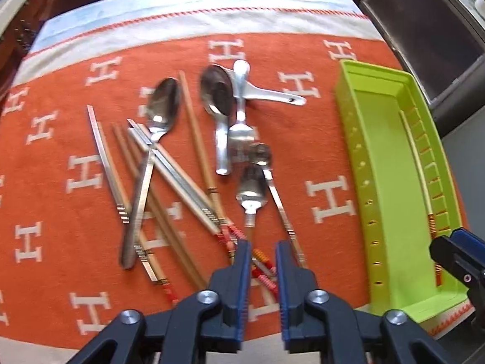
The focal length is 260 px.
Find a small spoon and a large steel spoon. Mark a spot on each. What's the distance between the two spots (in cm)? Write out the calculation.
Small spoon: at (251, 194), depth ≈ 23.7 cm
Large steel spoon: at (216, 91), depth ≈ 25.9 cm
Offset across the image ≈ 11.4 cm
Depth offset = 25.9 − 23.7 = 2.2 cm
Total distance = √(offset across the image² + depth offset²) = √(11.4² + 2.2²) = 11.6 cm
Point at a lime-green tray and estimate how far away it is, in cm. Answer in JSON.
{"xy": [385, 115], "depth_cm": 30.7}
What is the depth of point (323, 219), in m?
0.245
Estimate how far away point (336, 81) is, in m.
0.317
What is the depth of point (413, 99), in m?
0.296
